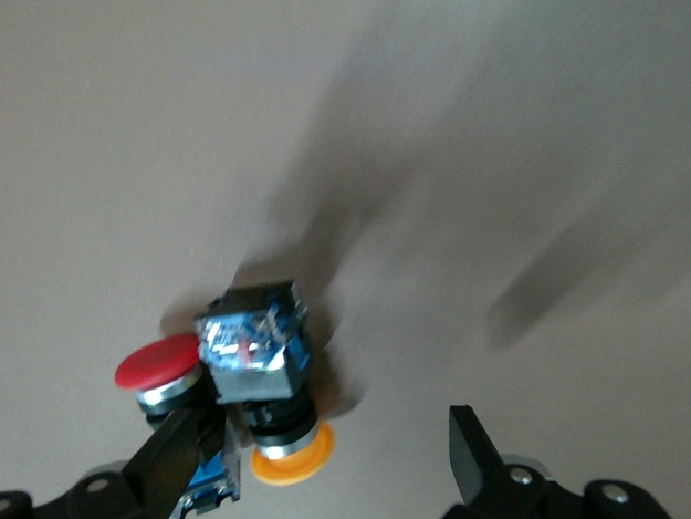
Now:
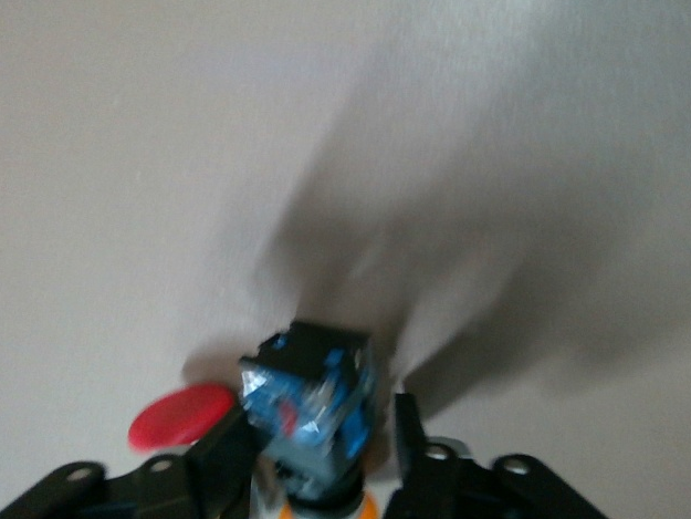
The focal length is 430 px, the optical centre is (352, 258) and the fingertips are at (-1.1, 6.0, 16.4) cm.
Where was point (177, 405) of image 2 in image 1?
[154, 353]
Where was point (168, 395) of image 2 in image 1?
[147, 345]
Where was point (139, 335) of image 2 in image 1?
[120, 294]
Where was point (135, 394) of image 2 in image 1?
[118, 347]
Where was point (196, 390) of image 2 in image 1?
[170, 339]
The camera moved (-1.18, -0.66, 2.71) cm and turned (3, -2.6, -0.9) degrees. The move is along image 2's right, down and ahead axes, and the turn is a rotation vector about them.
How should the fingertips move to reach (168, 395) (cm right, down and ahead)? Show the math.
Match in image 1: (147, 345)
Lens distortion: small
Without the rotation = (147, 345) rotated by (-3, 2.6, 0.9) degrees = (167, 364)
Disparity in y = 364 - 395 = -31 px
Pixels from centre = 364 - 258 = 106 px
Depth = (focal length * move down - pixels from centre * move ahead) / disparity = (430 * (-0.66) - 106 * 2.71) / (-31) = (-283.8 - 287.26) / (-31) = -571.06 / (-31) = 18.4 cm
Right of the camera = (x - centre x) * depth / focal length = (168 - 352) * 18.4 / 430 = -7.9 cm
Down from the camera = (y - centre y) * depth / focal length = (395 - 258) * 18.4 / 430 = 5.9 cm
From the fingertips = (right, down, depth) - fingertips = (-7.9, 5.9, 18.4) - (-1.1, 6.0, 16.4) = (-6.8, -0.1, 2.0) cm
Would closing now pinch that exact spot? no
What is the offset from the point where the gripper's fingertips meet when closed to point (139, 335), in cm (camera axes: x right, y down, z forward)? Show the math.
Match in image 1: (120, 294)
Lens distortion: small
Without the rotation = (120, 294) rotated by (-3, 2.6, 0.9) degrees = (143, 312)
Disparity in y = 312 - 335 = -23 px
Pixels from centre = 312 - 258 = 54 px
Depth = (focal length * move down - pixels from centre * move ahead) / disparity = (430 * (-0.66) - 54 * 2.71) / (-23) = (-283.8 - 146.34) / (-23) = -430.14 / (-23) = 18.7 cm
Right of the camera = (x - centre x) * depth / focal length = (139 - 352) * 18.7 / 430 = -9.3 cm
Down from the camera = (y - centre y) * depth / focal length = (335 - 258) * 18.7 / 430 = 3.3 cm
From the fingertips = (right, down, depth) - fingertips = (-9.3, 3.3, 18.7) - (-1.1, 6.0, 16.4) = (-8.2, -2.7, 2.3) cm
Would closing now pinch that exact spot? no
